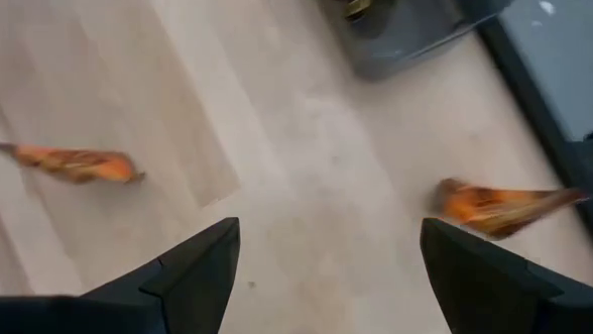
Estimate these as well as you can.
Depth estimate for pixel <234, 239>, please. (Unit: inches) Digits only.
Answer: 3.8
Where along the depth axis is pixel <321, 43>, counting from the camera? (Unit: inches) Digits only.
Answer: 14.0
Tell me the distance from the viewpoint to pixel <294, 46>. (Unit: inches) Digits only.
Answer: 13.9
What is the distance between pixel <88, 15> and pixel <237, 11>, measured point to point? (Unit: inches) Digits only.
Answer: 6.4
Please determine how far apart pixel <425, 329> and pixel <234, 239> are. (Unit: inches) Digits only.
Answer: 12.1
Does pixel <425, 329> lie beyond 30 inches of the camera? Yes or no?
Answer: no
Tell me how far into the scene pixel <164, 35> sits, measured from the camera. (Unit: inches) Digits only.
Answer: 14.0
